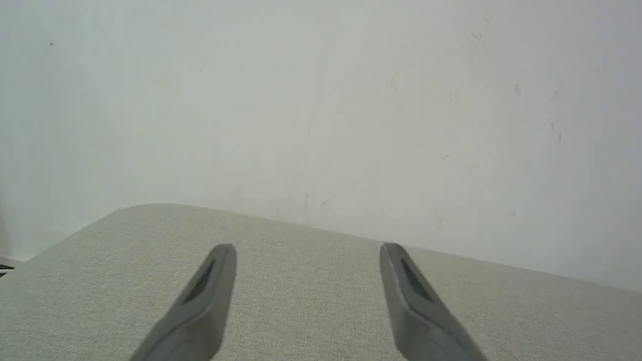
Input: the depth at the point at <457, 289>?
Output: 42.2 cm
Input: The point at <98, 158> is less than 60 cm from camera, true?
Output: No
Input: Let me know the depth of the point at <552, 309>.
Output: 40.8 cm
Input: So how far away from us is the point at <491, 19> in this picture?
Output: 60.6 cm
Input: What's the distance to the point at <121, 177> from the camera position?
Output: 78.4 cm
Input: What depth does the camera see the point at <418, 341> at?
Output: 7.4 cm
Input: Depth to the point at <517, 139>, please.
Output: 64.6 cm
